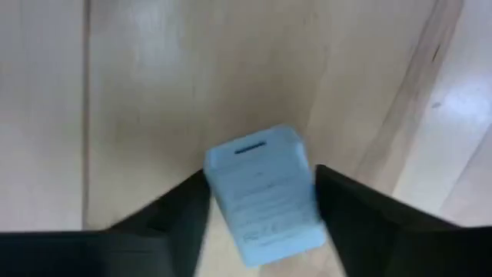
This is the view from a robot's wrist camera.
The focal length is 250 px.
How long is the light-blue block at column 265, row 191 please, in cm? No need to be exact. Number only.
5
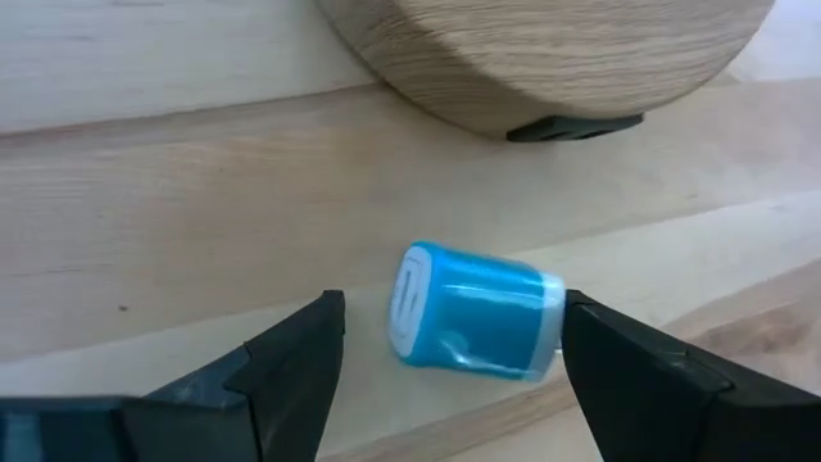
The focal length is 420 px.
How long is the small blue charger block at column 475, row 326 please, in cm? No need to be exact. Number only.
4
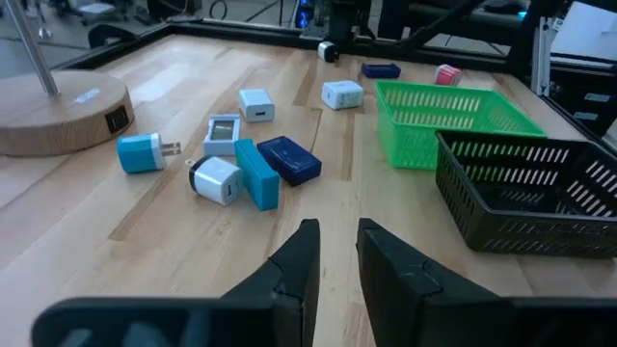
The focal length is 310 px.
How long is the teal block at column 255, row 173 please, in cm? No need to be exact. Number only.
7
